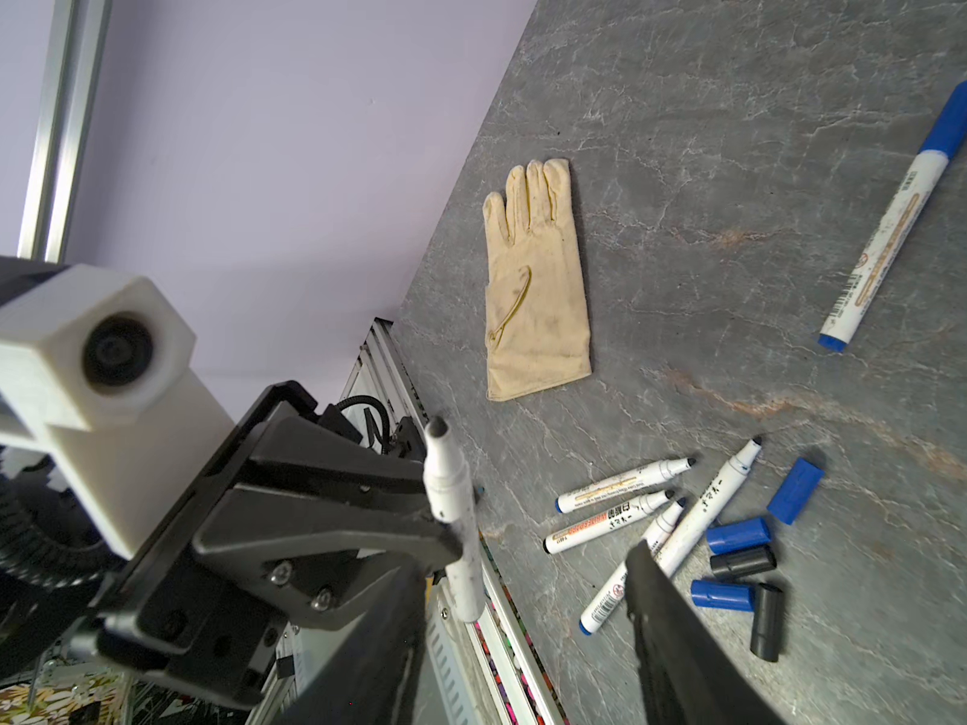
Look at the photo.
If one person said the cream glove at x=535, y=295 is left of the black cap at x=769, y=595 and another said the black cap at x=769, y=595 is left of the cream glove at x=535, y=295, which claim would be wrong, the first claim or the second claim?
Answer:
The second claim.
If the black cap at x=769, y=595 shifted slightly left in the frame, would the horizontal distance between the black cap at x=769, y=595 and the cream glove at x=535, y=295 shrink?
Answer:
Yes.
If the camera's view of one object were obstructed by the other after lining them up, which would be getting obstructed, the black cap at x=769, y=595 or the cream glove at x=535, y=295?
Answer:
The cream glove.
